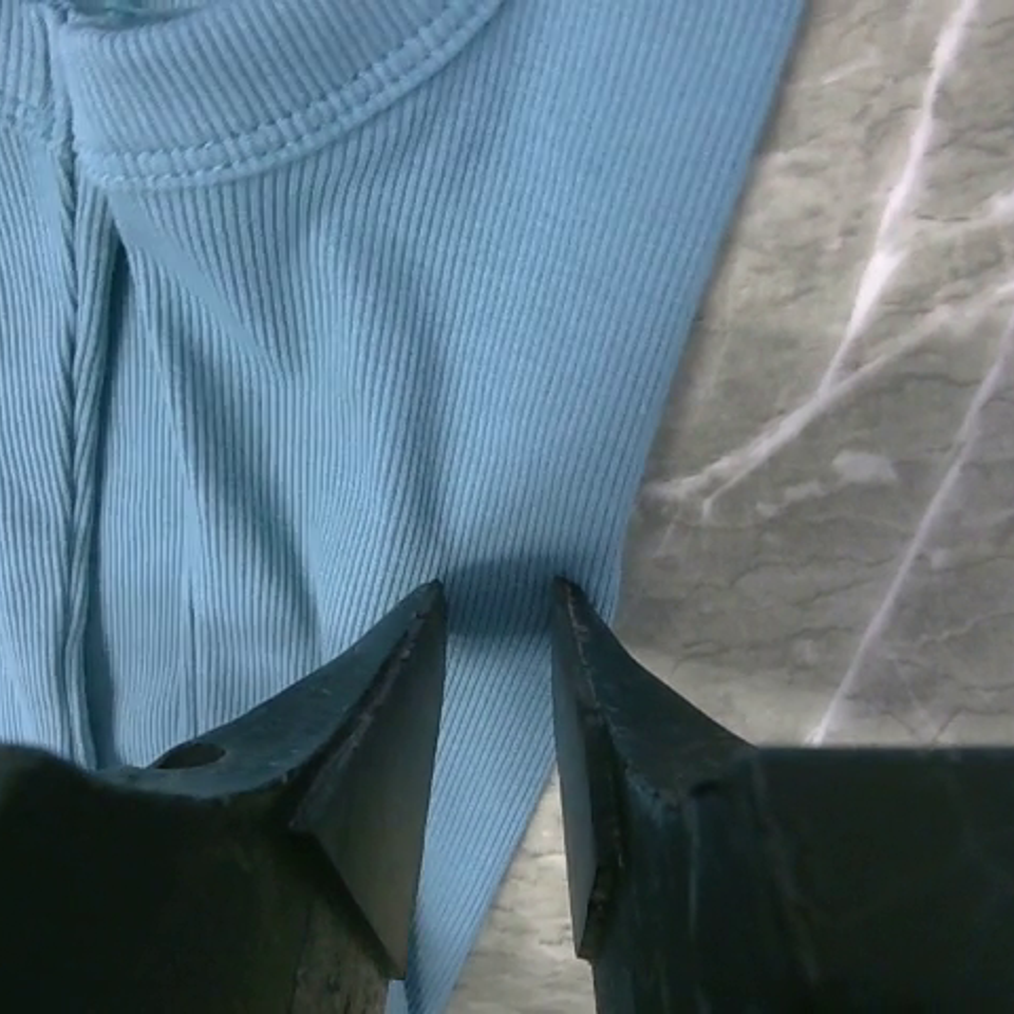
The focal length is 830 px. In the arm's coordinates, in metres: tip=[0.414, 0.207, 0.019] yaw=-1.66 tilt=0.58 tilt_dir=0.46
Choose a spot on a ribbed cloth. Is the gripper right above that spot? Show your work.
Ribbed cloth: pixel (258, 317)
Spot straight below the gripper: (498, 603)
Offset right in the picture ≈ -0.043 m
Offset up in the picture ≈ 0.049 m
Picture right, in the arm's axes = (cos(yaw), sin(yaw)) = (cos(-1.66), sin(-1.66)) = (-0.089, -0.996)
Picture up, in the arm's axes = (-sin(yaw), cos(yaw)) = (0.996, -0.089)
Move = offset right · picture right + offset up · picture up = -0.043 · (-0.089, -0.996) + 0.049 · (0.996, -0.089) = (0.053, 0.038) m
New position = tip + move = (0.414, 0.207) + (0.053, 0.038) = (0.467, 0.245) m
Length of the move = √(0.053² + 0.038²) = 0.065 m
Lined up (within 0.02 m)? 0.065 ≥ 0.02, so no
